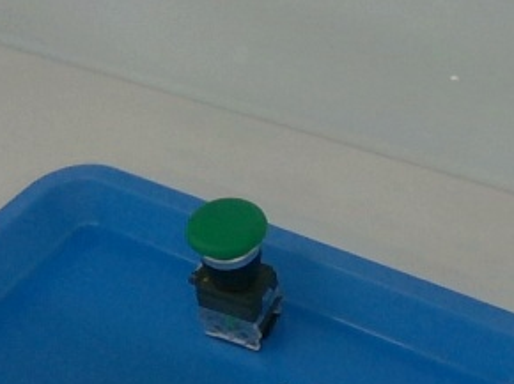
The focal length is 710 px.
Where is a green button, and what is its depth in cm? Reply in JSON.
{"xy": [225, 229], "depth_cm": 32.3}
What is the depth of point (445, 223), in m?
0.441
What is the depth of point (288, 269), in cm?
38.1
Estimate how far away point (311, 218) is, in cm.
44.5
